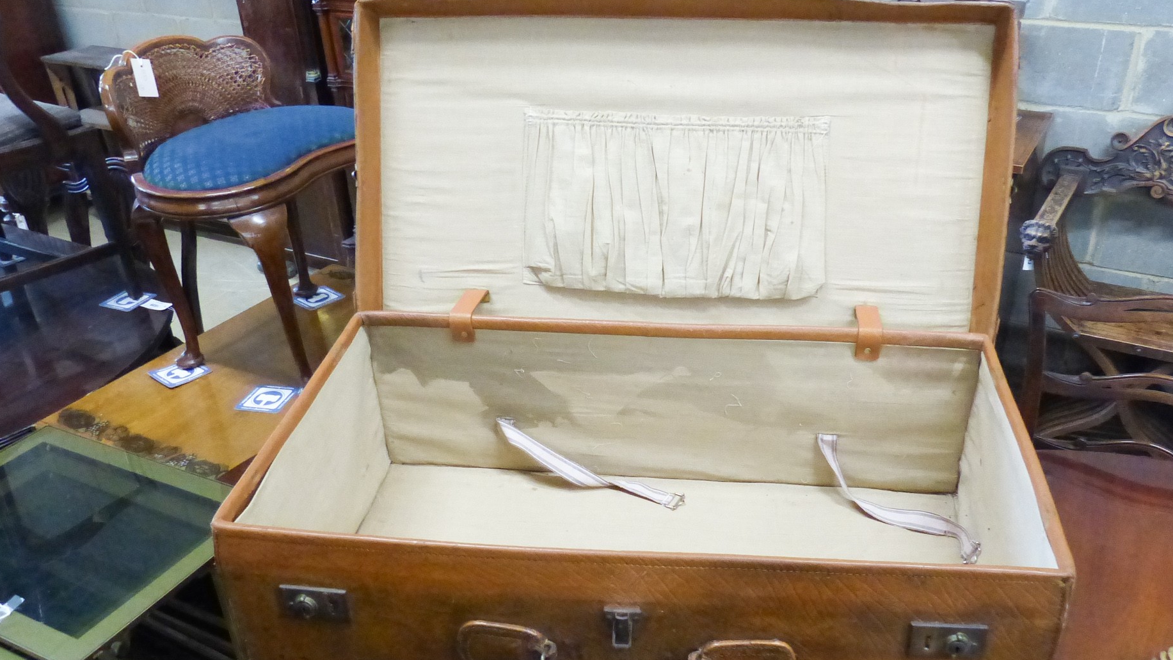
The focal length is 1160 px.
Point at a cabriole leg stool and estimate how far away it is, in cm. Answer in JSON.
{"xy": [223, 162], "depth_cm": 144.5}
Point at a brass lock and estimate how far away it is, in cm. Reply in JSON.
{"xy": [948, 640], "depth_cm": 87.1}
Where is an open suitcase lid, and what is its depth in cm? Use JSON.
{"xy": [685, 159], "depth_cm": 118.7}
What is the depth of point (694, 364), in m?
1.23
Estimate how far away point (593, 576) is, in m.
0.89
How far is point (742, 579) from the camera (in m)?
0.87
